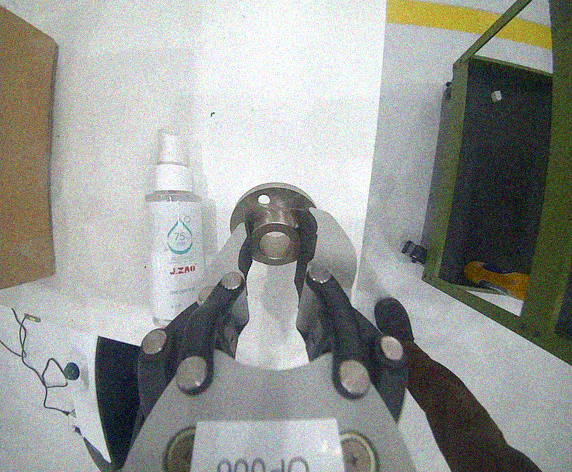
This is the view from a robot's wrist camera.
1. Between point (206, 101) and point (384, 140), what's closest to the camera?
Point (206, 101).
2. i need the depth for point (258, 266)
About 6.9 in.
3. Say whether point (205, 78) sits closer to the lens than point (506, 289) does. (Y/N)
Y.
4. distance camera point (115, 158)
About 7.4 in.
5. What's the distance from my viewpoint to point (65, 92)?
About 7.5 in.
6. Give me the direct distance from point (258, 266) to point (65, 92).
About 9.7 in.
